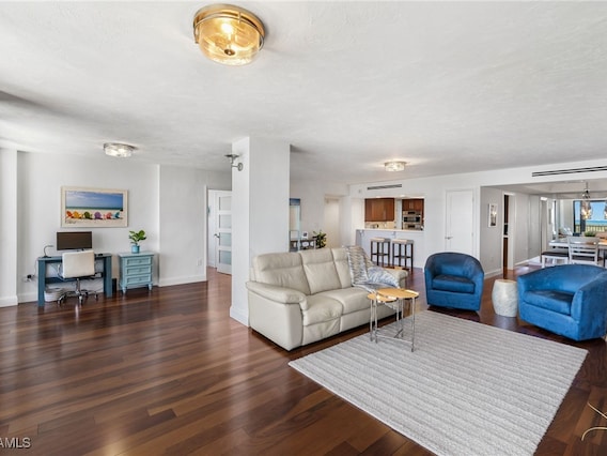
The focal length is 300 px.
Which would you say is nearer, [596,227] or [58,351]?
[58,351]

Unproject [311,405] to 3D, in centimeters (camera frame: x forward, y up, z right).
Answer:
(227, -132, 6)

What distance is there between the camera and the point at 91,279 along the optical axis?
546cm

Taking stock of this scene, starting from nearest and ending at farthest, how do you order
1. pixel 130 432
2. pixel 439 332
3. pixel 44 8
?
pixel 44 8
pixel 130 432
pixel 439 332

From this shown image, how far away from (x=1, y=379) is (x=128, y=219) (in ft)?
12.0

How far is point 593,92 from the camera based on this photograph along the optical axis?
2.53 m

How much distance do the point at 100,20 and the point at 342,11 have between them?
1278 mm

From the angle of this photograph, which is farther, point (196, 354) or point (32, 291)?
point (32, 291)

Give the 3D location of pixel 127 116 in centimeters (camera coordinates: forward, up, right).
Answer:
(311, 115, -182)

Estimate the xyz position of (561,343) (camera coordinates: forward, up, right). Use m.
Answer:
(3.46, -1.29, 2.90)

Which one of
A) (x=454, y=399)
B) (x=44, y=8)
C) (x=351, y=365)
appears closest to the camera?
(x=44, y=8)

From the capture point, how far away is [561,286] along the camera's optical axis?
407 centimetres

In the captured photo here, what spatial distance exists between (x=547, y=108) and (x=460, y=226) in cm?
471

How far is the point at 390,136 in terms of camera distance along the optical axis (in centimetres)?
390

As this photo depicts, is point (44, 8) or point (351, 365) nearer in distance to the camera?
point (44, 8)

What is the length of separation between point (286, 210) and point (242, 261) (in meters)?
0.94

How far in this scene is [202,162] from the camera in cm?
572

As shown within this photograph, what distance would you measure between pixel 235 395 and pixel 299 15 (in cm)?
258

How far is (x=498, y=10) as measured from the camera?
1.52 meters

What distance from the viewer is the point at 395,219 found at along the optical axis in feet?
35.3

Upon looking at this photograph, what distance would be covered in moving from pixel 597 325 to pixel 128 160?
7.36m

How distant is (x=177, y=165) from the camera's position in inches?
240

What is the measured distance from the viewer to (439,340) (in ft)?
11.4
